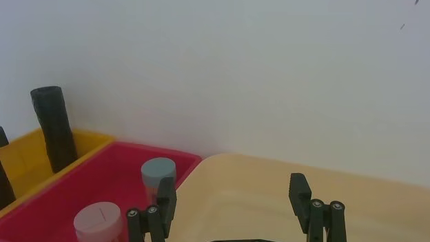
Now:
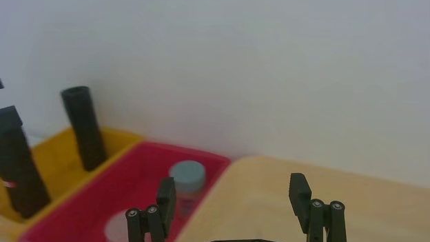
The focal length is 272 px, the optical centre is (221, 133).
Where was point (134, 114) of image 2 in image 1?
[106, 115]
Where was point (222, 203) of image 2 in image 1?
[191, 197]
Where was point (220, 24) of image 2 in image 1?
[190, 27]
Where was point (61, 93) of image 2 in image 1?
[32, 93]
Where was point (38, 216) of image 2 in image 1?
[2, 211]
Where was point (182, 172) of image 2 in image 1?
[152, 169]
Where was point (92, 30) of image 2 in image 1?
[65, 31]
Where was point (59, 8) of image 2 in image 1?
[31, 8]
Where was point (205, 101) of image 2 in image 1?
[176, 100]
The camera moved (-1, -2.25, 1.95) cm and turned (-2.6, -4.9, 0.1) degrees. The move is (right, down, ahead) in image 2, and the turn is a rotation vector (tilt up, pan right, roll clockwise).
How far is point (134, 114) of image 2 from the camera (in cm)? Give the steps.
Match in image 1: (106, 115)
Lens distortion: small
With the camera's turn undone = (106, 115) rotated by (2.6, 4.9, -0.1) degrees = (132, 103)
Parallax in y = 103 − 114 = -11 px
Pixels from centre = 103 − 133 = -30 px
Depth = (focal length × move down − pixels from centre × move ahead) ÷ parallax = (272 × (-2.25) − (-30) × 1.95) ÷ (-11) = (-612 − (-58.5)) ÷ (-11) = -553.5 ÷ (-11) = 50.3 cm
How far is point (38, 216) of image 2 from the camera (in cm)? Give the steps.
Match in image 1: (2, 211)
Lens distortion: small
With the camera's turn undone = (2, 211) rotated by (2.6, 4.9, -0.1) degrees = (40, 194)
Parallax in y = 194 − 216 = -22 px
Pixels from centre = 194 − 133 = 61 px
Depth = (focal length × move down − pixels from centre × move ahead) ÷ parallax = (272 × (-2.25) − 61 × 1.95) ÷ (-22) = (-612 − 118.95) ÷ (-22) = -730.95 ÷ (-22) = 33.2 cm
